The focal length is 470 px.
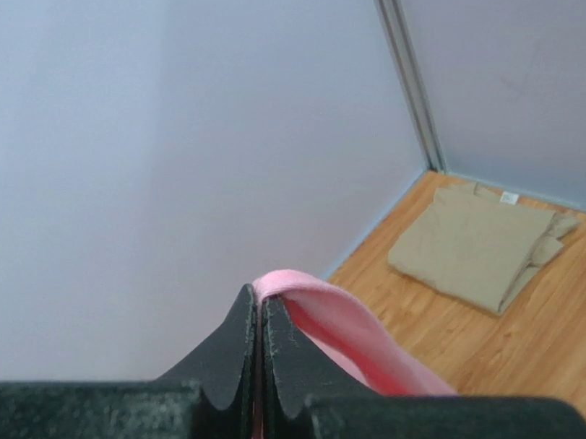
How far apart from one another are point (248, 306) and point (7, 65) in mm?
509

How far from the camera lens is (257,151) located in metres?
0.73

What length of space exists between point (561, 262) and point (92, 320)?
72.3cm

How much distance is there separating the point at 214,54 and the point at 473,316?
559 mm

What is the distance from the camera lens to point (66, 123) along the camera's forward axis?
544 mm

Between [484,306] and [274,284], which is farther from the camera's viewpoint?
[484,306]

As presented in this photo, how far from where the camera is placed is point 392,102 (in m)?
0.89

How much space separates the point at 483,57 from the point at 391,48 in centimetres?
16.2

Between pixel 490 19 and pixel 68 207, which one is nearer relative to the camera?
pixel 68 207

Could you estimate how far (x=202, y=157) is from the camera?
676 mm

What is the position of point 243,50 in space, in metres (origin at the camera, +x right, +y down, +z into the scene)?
(-0.071, -0.237, 0.661)

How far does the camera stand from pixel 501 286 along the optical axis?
74.6 centimetres

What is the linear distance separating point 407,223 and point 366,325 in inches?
31.94

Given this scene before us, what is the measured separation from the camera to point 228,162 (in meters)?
0.71

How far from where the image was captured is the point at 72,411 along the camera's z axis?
0.100 ft

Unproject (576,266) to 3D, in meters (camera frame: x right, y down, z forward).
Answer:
(0.438, 0.073, 0.750)

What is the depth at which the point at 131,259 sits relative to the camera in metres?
0.66

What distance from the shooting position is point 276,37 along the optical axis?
27.05 inches

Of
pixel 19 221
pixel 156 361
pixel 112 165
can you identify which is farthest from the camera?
pixel 156 361

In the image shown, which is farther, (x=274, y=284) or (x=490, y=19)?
(x=490, y=19)

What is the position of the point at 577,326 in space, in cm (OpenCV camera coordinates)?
(40.5, 15.2, 68.6)

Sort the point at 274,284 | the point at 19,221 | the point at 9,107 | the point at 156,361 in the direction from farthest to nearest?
the point at 156,361
the point at 19,221
the point at 9,107
the point at 274,284

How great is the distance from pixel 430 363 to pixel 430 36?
1.706ft
